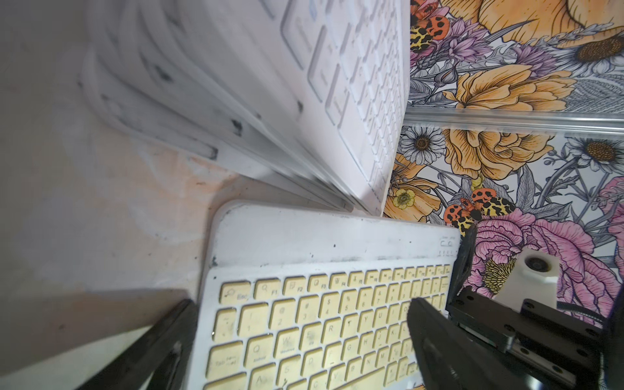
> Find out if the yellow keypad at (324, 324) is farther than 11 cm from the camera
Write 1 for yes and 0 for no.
1
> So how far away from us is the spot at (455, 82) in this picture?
51.1 cm
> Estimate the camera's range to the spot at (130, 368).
6.1 cm
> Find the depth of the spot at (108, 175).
6.2 cm
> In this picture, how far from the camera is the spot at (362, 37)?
10.3 cm
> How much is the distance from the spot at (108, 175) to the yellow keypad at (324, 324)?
13.9 cm
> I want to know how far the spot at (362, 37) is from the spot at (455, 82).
54.6 cm
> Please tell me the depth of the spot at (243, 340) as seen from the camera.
11.1 cm
